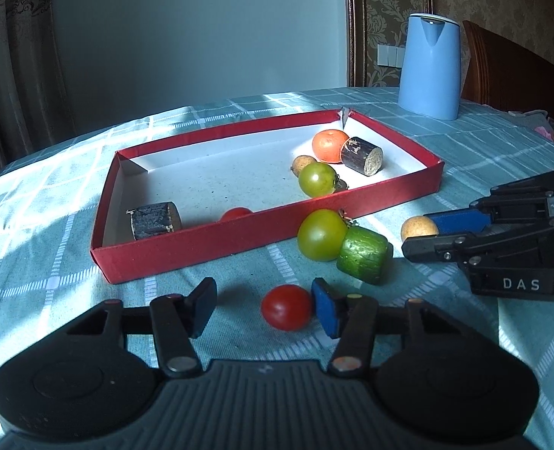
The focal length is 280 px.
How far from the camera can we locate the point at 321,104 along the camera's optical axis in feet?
1.754

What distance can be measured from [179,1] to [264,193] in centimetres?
104.4

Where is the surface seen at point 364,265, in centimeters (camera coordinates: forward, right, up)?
(16.0, 5.2, -2.4)

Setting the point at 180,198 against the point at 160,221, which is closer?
the point at 160,221

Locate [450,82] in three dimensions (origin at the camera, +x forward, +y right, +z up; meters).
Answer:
(0.455, 0.370, 0.295)

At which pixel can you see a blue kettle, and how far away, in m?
(430, 66), 0.452 m

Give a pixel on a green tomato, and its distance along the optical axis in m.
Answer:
[317, 180], 0.233 m

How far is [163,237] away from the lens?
16.3 centimetres

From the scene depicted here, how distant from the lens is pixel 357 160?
0.896 feet

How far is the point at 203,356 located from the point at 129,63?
1187mm

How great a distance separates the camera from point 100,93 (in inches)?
36.70

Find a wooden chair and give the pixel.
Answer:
(507, 74)

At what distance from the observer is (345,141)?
28.8 centimetres

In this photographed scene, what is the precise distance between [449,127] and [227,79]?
871 millimetres

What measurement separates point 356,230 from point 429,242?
0.051 meters

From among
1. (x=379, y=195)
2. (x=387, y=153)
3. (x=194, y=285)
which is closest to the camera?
(x=194, y=285)

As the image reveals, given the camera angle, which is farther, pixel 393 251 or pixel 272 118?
pixel 272 118

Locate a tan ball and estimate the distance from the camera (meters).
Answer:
(418,228), 0.182 meters

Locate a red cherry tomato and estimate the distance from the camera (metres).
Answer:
(286, 307), 0.140 metres

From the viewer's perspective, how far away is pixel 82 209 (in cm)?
24.8

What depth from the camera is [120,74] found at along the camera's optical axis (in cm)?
91.0

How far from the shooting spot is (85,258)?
19.3cm

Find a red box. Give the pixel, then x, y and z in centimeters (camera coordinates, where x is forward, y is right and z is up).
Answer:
(235, 236), at (18.5, -2.7, -0.8)
